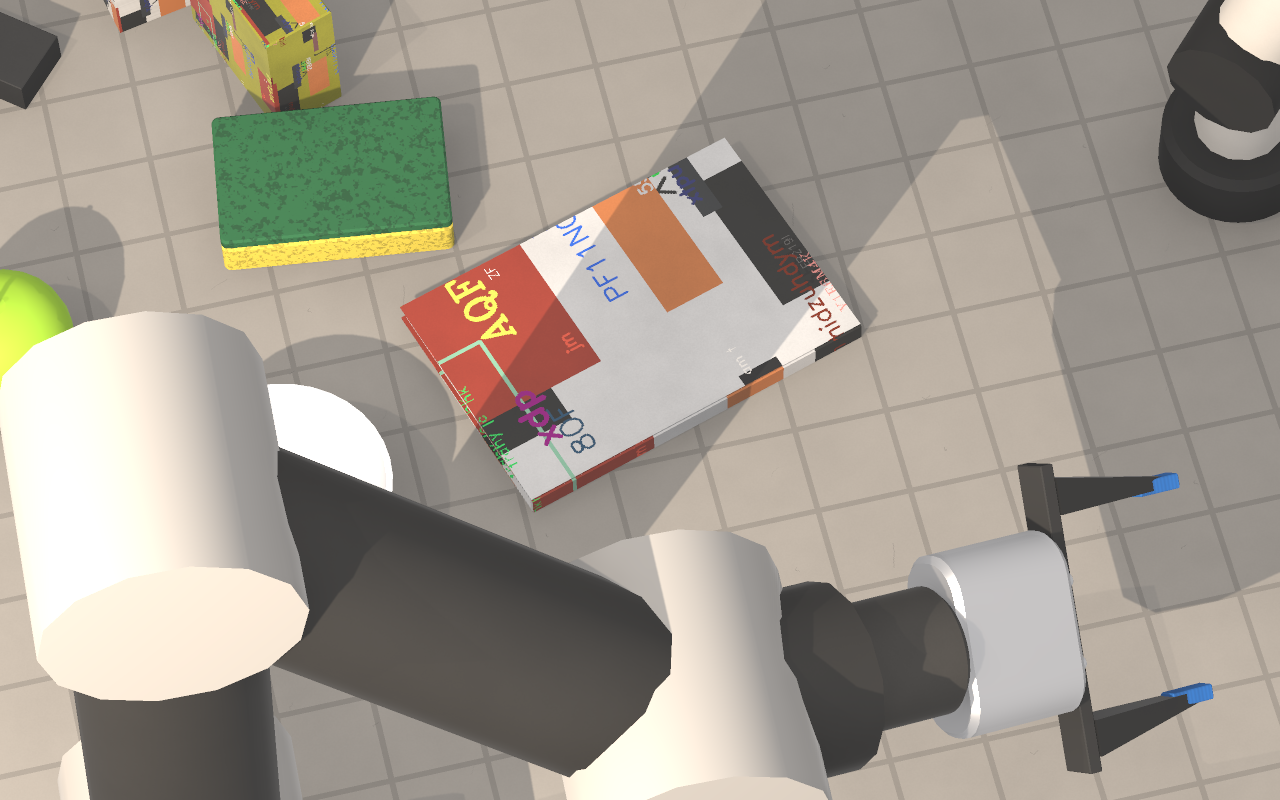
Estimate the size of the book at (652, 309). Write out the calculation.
True size: about 17.8 cm
Edge pixels: (464, 410), (794, 234)
Size in the image = sqrt((794 - 464)^2 + (410 - 234)^2) = 374 px
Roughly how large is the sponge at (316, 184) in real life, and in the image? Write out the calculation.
True size: about 10.8 cm
Edge pixels: (217, 194), (447, 172)
Size in the image = sqrt((447 - 217)^2 + (194 - 172)^2) = 231 px
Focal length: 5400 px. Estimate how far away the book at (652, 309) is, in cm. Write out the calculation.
Distance from the camera = focal length * true size / size in the image = 5400 * 17.8 / 374 = 257.0 cm
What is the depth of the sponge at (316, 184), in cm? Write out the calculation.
Distance from the camera = focal length * true size / size in the image = 5400 * 10.8 / 231 = 252.5 cm
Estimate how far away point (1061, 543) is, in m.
2.173
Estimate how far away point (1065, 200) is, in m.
2.540
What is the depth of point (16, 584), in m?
2.449
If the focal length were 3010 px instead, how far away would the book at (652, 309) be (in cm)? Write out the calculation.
Distance from the camera = focal length * true size / size in the image = 3010 * 17.8 / 374 = 143.3 cm
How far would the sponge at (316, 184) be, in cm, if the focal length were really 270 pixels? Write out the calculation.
Distance from the camera = focal length * true size / size in the image = 270 * 10.8 / 231 = 12.6 cm
